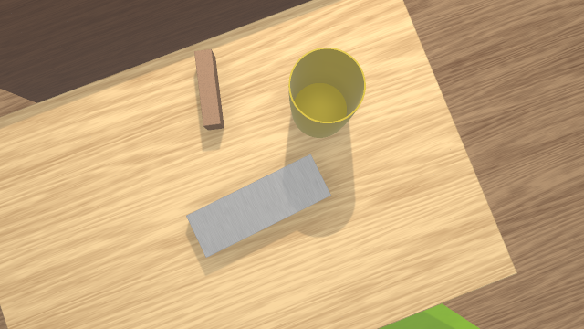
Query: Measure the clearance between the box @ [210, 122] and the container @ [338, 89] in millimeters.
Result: 127 mm
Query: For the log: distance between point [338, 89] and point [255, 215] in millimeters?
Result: 279 mm
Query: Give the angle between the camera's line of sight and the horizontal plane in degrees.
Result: 85°
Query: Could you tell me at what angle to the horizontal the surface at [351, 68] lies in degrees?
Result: 90°
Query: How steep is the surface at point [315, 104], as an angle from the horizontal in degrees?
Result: 0°
